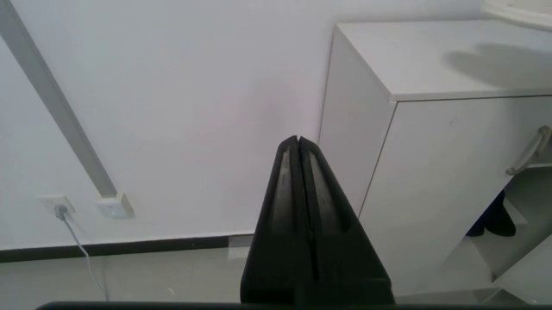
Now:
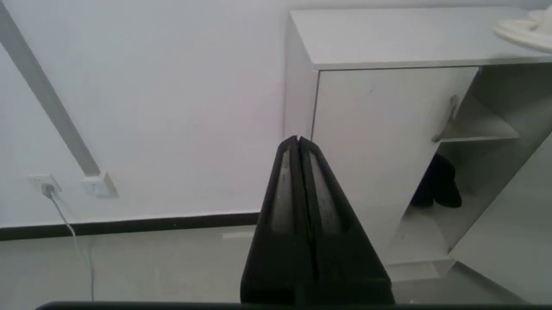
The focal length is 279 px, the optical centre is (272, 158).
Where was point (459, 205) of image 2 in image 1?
[512, 234]
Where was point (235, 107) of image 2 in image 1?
[266, 125]
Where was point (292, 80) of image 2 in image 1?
[341, 101]
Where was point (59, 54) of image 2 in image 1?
[76, 70]
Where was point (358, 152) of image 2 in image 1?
[422, 187]
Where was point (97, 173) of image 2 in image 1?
[114, 194]
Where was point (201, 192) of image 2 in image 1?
[223, 212]
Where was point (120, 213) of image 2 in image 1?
[136, 234]
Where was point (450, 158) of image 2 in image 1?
hidden
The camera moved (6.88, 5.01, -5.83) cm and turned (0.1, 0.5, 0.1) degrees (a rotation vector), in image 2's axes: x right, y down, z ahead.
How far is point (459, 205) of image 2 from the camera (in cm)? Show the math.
In image 1: (512, 234)
Lens distortion: too large to triangulate
Depth ≈ 62.2 cm
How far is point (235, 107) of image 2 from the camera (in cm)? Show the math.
In image 1: (266, 125)
Lens distortion: small
With the camera's turn undone = (266, 125) rotated by (-0.1, -0.5, -0.1) degrees = (264, 125)
Shift in x = 264 - 235 = 29 px
Pixels from centre = 264 - 272 = -8 px
Depth = (focal length * move right - pixels from centre * move ahead) / shift = (279 * 6.88 - (-8) * (-5.83)) / 29 = (1919.52 - 46.64) / 29 = 1872.88 / 29 = 64.6 cm
